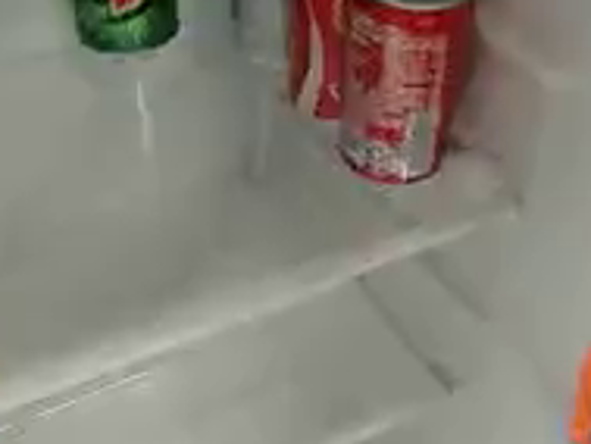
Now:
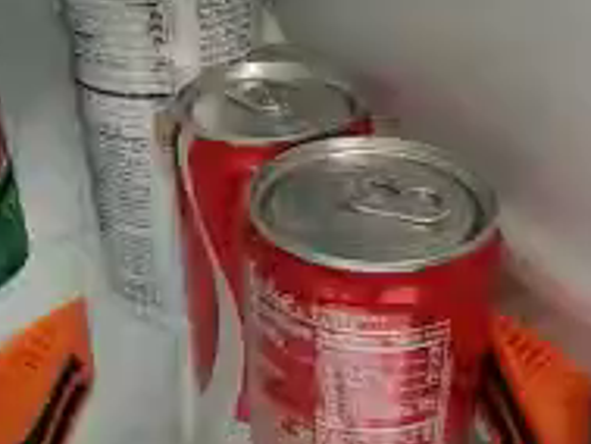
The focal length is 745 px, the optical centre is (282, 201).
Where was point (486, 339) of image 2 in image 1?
[457, 61]
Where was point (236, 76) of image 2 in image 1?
out of view
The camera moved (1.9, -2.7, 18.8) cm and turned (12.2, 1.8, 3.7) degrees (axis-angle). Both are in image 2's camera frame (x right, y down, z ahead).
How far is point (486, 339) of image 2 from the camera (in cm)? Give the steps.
Same point in image 1: (457, 61)
Lens distortion: small
Without the rotation = (457, 61) rotated by (-12.2, -1.8, -3.7) degrees = (425, 212)
Parallax in y = 212 - 339 = -127 px
Pixels from centre = 212 - 201 = 11 px
Depth = (focal length * move down - pixels from centre * move ahead) / parallax = (745 * (-2.7) - 11 * 18.8) / (-127) = (-2011.5 - 206.8) / (-127) = -2218.3 / (-127) = 17.5 cm
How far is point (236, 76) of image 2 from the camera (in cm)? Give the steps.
Same point in image 1: out of view, so can't triangulate
Depth: about 21.9 cm
